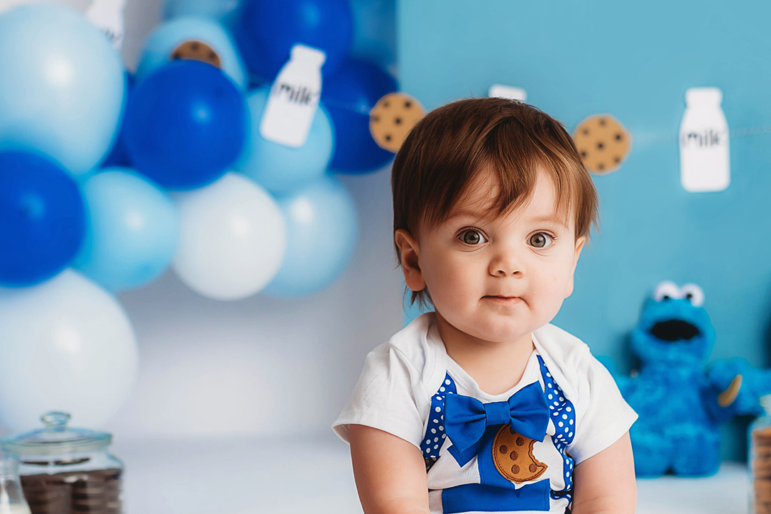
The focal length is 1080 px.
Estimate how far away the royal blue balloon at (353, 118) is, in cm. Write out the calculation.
Endpoints: (359, 58), (353, 174)
True span: about 23.7 cm
Span in the image = sqrt((359 - 353)^2 + (174 - 58)^2) = 116 px
Depth = focal length * true span / span in the image = 1080 * 23.7 / 116 = 220.7 cm
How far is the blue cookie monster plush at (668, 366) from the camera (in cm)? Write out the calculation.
Endpoints: (673, 282), (673, 473)
True span: about 35.7 cm
Span in the image = 473 - 282 = 191 px
Depth = focal length * true span / span in the image = 1080 * 35.7 / 191 = 201.9 cm
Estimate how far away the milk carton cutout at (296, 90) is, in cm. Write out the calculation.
Endpoints: (309, 47), (280, 144)
True span: about 19.4 cm
Span in the image = sqrt((309 - 280)^2 + (144 - 47)^2) = 101 px
Depth = focal length * true span / span in the image = 1080 * 19.4 / 101 = 207.4 cm
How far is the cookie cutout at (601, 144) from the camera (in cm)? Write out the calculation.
Endpoints: (601, 114), (601, 174)
True span: about 11.5 cm
Span in the image = 174 - 114 = 60 px
Depth = focal length * true span / span in the image = 1080 * 11.5 / 60 = 207.0 cm
